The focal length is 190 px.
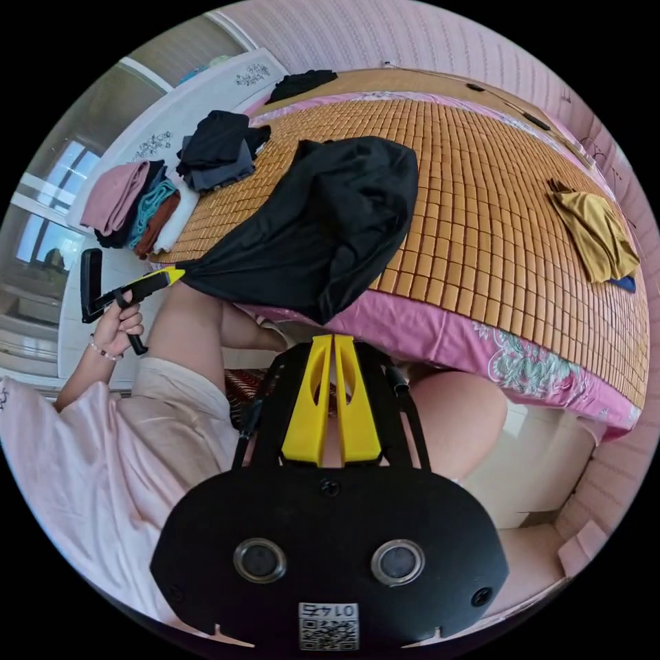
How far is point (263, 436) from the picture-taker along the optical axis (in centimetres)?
6.2

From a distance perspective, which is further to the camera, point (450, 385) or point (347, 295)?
point (347, 295)

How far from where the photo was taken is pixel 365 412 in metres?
0.071

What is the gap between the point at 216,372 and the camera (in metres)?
0.343

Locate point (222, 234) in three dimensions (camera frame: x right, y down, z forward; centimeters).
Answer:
(-27.6, -26.0, 40.8)

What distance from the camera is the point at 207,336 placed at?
0.369 m

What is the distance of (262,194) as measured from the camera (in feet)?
1.265

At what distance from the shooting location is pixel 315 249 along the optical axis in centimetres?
31.2

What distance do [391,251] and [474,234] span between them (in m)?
0.149

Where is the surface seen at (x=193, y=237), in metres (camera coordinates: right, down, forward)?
(-0.424, -0.307, 0.462)

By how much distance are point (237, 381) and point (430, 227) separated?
1.671 feet

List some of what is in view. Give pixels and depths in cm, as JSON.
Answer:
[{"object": "black short sleeve", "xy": [323, 220], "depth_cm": 31.2}]

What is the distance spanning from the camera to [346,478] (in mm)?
46

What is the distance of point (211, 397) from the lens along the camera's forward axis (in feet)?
0.992

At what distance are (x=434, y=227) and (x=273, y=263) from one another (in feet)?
0.932

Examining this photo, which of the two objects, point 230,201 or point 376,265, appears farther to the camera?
point 230,201

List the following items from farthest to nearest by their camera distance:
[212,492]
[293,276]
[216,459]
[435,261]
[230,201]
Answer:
[230,201]
[293,276]
[435,261]
[216,459]
[212,492]

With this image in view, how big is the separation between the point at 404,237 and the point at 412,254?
32 mm
